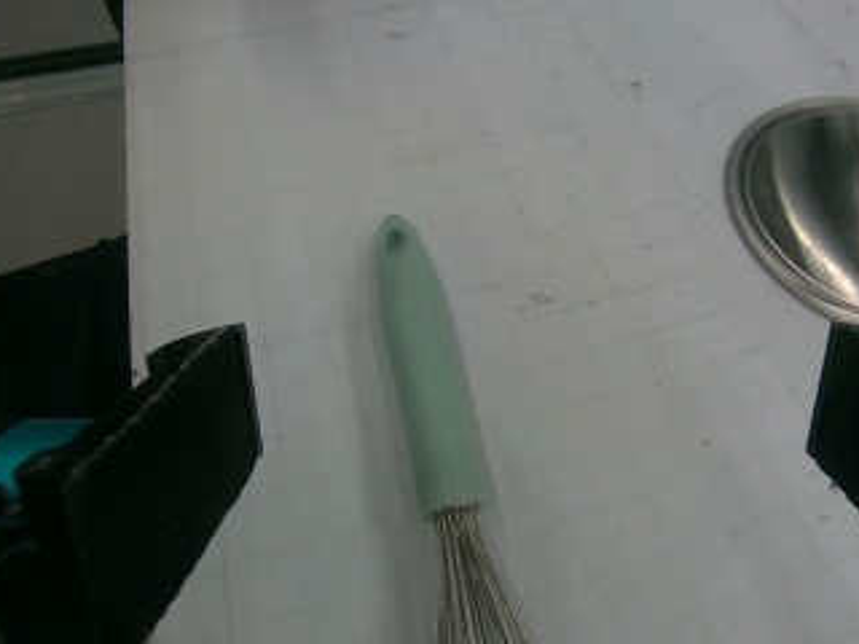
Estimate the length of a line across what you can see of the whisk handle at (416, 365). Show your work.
Real size ~ 2.4 cm
Edges: (393, 371), (459, 357)
Size in the image = sqrt((459 - 393)**2 + (371 - 357)**2) = 67 px
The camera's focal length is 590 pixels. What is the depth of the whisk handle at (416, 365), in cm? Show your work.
Distance from the camera = focal length * real size / size in the image = 590 * 2.4 / 67 = 21.1 cm
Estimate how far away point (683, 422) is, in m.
0.216
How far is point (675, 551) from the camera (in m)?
0.194
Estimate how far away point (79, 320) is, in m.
0.369
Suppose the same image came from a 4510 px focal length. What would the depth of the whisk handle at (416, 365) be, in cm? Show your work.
Distance from the camera = focal length * real size / size in the image = 4510 * 2.4 / 67 = 161.6 cm
